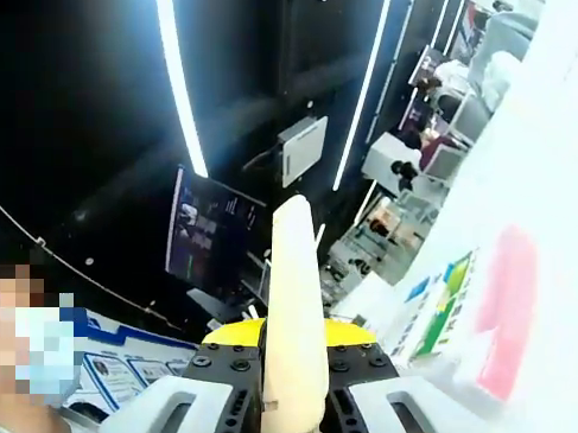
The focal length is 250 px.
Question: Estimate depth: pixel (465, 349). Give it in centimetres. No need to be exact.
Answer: In camera coordinates, pixel (465, 349) has a depth of 17 cm.

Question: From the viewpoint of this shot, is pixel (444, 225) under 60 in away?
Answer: yes

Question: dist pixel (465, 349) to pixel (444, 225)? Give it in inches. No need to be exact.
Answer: The distance from pixel (465, 349) to pixel (444, 225) is 20 in.

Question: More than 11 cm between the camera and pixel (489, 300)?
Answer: yes

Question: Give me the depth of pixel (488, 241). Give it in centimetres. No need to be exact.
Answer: Pixel (488, 241) has a depth from the camera of 27 cm.

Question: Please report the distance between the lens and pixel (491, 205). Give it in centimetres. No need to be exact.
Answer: From the lens, pixel (491, 205) is about 32 cm away.

